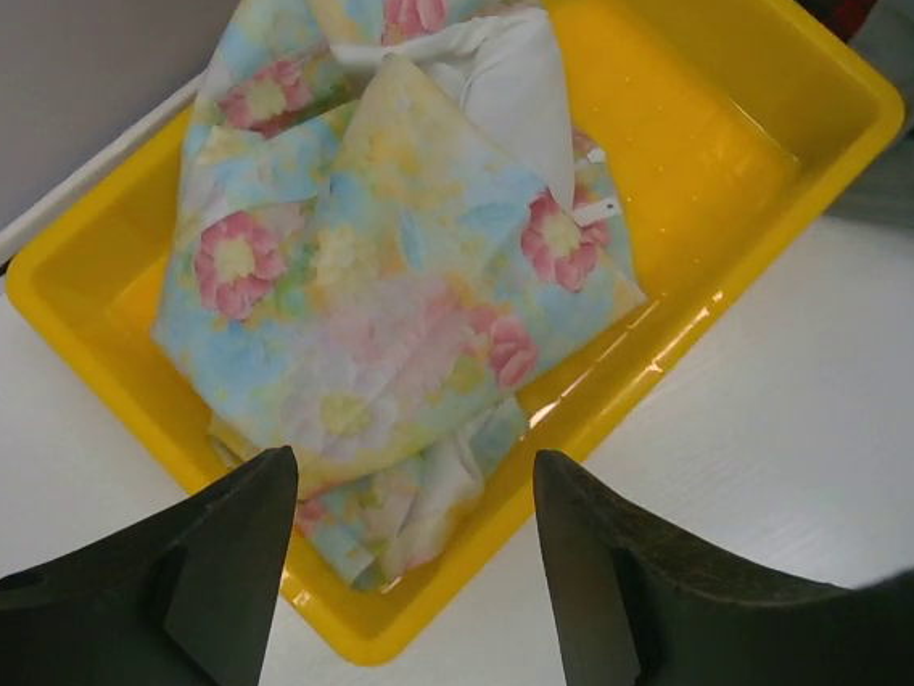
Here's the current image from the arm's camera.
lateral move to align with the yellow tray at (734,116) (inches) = 6.9 to the right
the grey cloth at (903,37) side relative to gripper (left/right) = right
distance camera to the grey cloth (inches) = 12.5
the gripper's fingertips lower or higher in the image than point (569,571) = higher
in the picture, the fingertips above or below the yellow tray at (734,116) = below
